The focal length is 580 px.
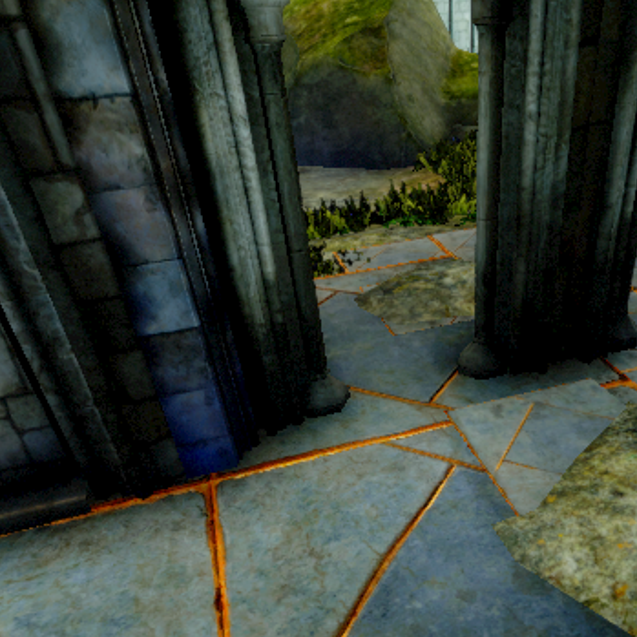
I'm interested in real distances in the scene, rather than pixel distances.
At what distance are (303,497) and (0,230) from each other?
5.90 ft

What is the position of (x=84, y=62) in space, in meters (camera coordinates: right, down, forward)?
(-0.84, -0.92, 2.53)

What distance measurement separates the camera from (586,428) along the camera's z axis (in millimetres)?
3215

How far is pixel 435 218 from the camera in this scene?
7.70 m

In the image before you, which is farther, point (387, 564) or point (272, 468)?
point (272, 468)

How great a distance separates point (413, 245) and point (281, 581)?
454cm

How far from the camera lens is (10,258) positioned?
275 centimetres

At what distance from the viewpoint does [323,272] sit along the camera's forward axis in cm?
633

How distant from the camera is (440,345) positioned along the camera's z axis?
4.35 meters

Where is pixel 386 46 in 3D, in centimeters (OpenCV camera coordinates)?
(145, -523, 1250)

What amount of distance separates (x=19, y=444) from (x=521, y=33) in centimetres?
331

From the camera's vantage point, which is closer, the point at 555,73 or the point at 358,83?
the point at 555,73

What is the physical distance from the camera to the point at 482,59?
10.5ft

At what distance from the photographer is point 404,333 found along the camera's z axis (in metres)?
4.61

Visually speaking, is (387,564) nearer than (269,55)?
Yes

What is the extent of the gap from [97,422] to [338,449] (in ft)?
4.19

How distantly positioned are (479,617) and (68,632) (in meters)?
1.76

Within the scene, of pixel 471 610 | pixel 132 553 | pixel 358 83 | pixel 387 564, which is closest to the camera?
pixel 471 610

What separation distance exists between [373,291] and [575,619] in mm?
3623

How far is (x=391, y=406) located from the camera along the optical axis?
371 cm

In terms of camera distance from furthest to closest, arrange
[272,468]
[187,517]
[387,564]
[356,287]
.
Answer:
[356,287] > [272,468] > [187,517] > [387,564]

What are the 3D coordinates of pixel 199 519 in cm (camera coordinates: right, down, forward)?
(-61, 106, 302)

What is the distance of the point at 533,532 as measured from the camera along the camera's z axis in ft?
8.26
